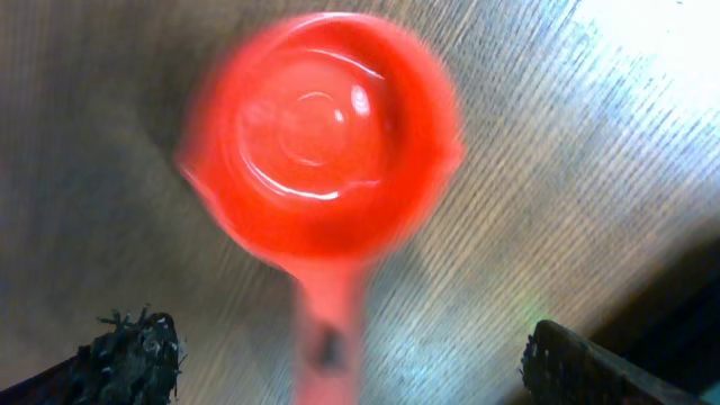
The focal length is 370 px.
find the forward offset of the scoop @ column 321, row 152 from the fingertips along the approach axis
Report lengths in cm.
3.6cm
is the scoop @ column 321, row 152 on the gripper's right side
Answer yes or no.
no
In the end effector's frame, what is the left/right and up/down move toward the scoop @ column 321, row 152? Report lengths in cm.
1.1cm left; 3.8cm up
